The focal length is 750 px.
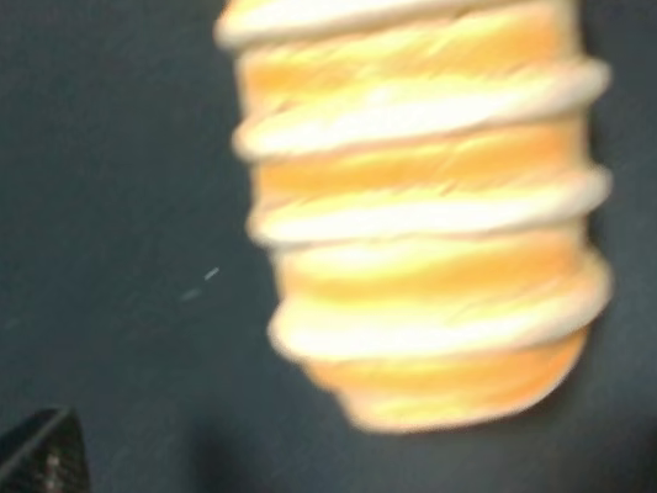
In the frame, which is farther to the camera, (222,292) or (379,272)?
(222,292)

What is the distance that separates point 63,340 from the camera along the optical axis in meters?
0.172

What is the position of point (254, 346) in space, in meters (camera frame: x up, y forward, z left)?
(-0.023, 0.175, 0.017)

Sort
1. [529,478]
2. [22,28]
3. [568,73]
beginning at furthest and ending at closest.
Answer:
1. [529,478]
2. [22,28]
3. [568,73]

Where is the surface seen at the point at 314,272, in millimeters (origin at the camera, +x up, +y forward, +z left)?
(-5, 131, 2)

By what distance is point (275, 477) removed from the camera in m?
0.183

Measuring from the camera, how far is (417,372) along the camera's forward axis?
0.429 feet

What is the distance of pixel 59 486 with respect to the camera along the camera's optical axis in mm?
109

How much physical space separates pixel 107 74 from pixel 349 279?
0.240ft

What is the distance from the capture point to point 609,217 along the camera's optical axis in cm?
17.5

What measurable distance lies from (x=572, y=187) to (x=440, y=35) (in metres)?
0.034

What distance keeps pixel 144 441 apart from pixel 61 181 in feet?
0.206

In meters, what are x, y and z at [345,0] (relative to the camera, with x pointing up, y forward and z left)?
(0.038, 0.115, -0.003)

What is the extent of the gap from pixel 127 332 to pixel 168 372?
13mm

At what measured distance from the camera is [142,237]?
168 mm

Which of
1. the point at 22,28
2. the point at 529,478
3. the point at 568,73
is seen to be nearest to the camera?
the point at 568,73

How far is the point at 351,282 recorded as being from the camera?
128 mm

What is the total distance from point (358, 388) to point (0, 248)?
86mm

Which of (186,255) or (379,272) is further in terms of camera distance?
(186,255)

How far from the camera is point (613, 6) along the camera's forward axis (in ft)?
0.542

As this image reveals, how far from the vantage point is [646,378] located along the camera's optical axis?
0.184m

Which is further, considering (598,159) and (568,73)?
(598,159)

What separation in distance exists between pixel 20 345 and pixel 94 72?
63 mm
